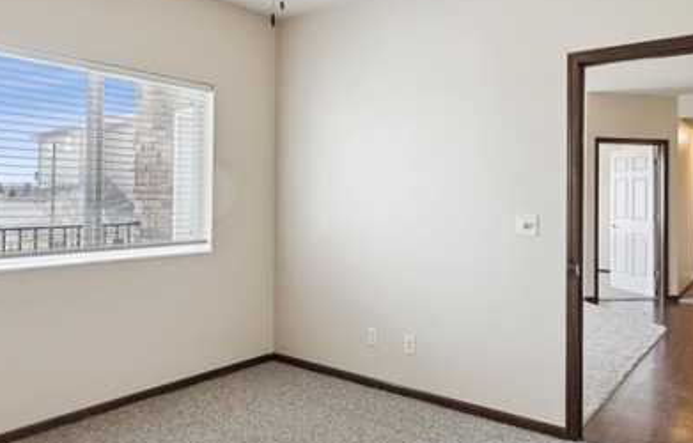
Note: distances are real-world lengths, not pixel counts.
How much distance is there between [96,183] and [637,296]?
259 inches

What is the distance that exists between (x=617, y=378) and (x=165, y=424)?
3.11 metres

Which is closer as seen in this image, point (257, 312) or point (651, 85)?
point (257, 312)

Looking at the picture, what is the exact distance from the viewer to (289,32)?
4266 mm

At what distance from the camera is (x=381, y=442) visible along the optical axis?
300cm

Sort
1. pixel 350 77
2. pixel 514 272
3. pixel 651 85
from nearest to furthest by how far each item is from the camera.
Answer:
pixel 514 272, pixel 350 77, pixel 651 85

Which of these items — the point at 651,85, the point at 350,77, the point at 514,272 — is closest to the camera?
the point at 514,272

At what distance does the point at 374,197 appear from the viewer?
12.6 feet

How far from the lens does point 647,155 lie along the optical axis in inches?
274

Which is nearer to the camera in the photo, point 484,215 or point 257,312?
point 484,215

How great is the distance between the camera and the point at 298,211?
14.0 ft

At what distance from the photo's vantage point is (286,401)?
11.7 ft

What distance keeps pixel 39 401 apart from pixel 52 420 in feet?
0.45

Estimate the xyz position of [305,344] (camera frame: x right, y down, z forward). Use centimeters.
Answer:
(-30, 93, 427)

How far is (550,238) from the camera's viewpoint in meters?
3.04

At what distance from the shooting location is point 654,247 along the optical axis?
22.8ft

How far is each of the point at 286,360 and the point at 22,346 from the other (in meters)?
1.88

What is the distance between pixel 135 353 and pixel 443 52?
8.89ft

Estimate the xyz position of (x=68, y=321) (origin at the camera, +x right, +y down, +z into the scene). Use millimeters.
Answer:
(-1569, 562, 3231)

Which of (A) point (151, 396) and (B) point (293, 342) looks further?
(B) point (293, 342)

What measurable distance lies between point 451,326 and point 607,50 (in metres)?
1.84

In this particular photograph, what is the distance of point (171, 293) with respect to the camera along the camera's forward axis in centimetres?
375

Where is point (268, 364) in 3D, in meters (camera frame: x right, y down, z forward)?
(-0.60, 1.10, 4.36)
